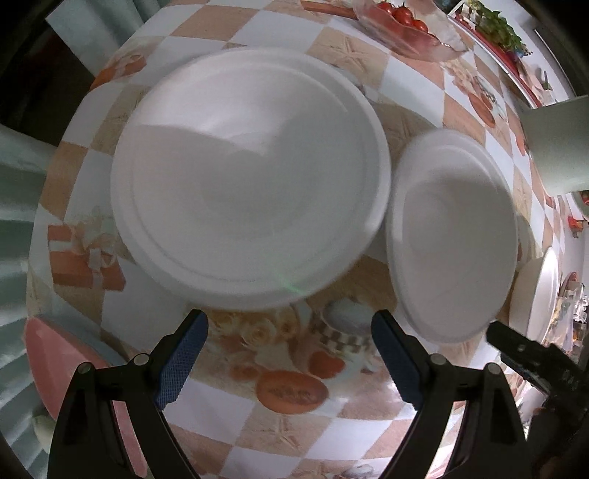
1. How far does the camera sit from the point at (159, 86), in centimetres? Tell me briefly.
The point at (159, 86) appears at a camera distance of 11cm.
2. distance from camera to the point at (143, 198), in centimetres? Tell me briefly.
The point at (143, 198) sits 12cm from the camera.
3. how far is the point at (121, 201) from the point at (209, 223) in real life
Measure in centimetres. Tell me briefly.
The vector from the point at (209, 223) to the point at (121, 201) has a length of 7cm.
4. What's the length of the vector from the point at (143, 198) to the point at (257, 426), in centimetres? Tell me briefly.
Measured in 3D, the distance from the point at (143, 198) to the point at (257, 426) is 22cm.
